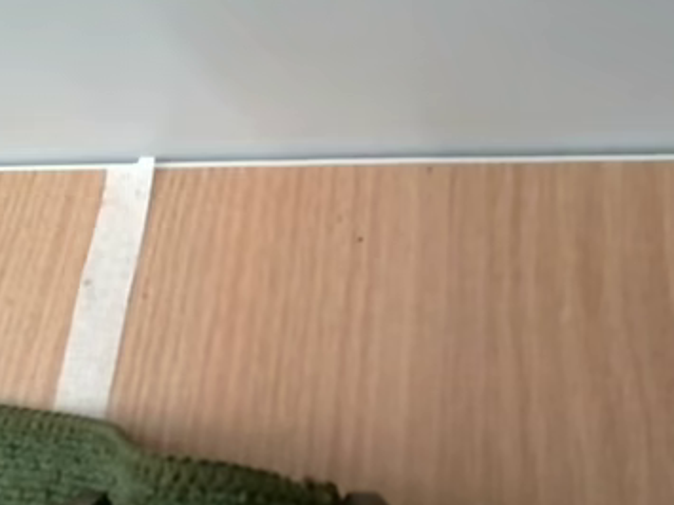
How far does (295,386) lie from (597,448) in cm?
5.3

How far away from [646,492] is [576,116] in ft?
0.211

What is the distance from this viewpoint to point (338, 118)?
14.0 centimetres

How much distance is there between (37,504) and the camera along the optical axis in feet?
0.444

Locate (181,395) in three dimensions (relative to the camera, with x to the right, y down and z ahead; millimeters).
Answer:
(-30, 28, 139)

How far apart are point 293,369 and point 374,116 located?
0.049 meters

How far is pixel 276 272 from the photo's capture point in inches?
5.68

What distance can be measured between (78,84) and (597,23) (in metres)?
0.090

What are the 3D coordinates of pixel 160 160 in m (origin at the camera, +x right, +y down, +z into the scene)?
(-0.038, -0.020, 0.161)

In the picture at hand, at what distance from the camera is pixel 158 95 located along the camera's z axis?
13.9 centimetres

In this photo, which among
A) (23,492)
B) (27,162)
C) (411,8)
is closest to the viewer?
(411,8)

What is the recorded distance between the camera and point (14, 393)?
0.481 ft

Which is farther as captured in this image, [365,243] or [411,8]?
[365,243]

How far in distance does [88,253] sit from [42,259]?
0.036ft

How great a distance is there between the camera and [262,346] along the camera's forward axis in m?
0.139

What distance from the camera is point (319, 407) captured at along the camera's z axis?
132 millimetres

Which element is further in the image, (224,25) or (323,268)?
(323,268)

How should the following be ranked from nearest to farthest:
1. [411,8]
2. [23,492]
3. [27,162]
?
1. [411,8]
2. [23,492]
3. [27,162]

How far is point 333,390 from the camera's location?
0.133m

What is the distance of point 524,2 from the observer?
11.0 centimetres

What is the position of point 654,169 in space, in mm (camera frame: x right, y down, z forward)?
(57, -15, 135)

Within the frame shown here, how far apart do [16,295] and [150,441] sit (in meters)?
0.047
